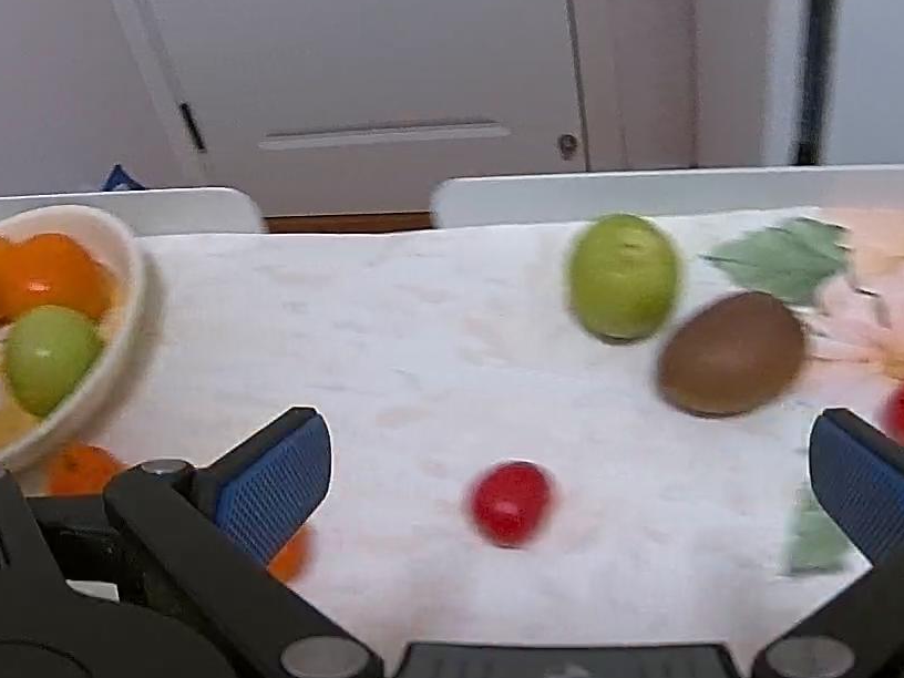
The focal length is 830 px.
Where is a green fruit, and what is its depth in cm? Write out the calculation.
Location: (623, 269)
Edge pixels: (624, 214), (624, 340)
Apparent size = 340 - 214 = 126 px
Real size ~ 5.6 cm
Depth = focal length * real size / apparent size = 830 * 5.6 / 126 = 36.9 cm
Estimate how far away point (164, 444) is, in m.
0.348
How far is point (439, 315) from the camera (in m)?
0.395
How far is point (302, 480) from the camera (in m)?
0.118
